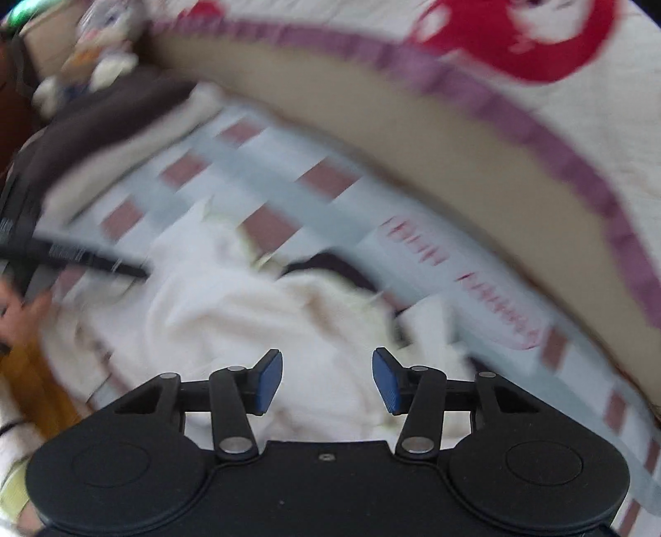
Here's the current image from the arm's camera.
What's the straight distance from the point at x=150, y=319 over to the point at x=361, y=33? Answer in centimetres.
Approximately 43.1 cm
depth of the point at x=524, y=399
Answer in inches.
Approximately 2.8 in
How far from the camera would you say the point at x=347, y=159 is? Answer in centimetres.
Approximately 45.4 cm
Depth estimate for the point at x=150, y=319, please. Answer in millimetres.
Approximately 300 mm
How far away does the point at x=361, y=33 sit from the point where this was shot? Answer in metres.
Approximately 0.287 m
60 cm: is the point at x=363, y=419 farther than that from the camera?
No
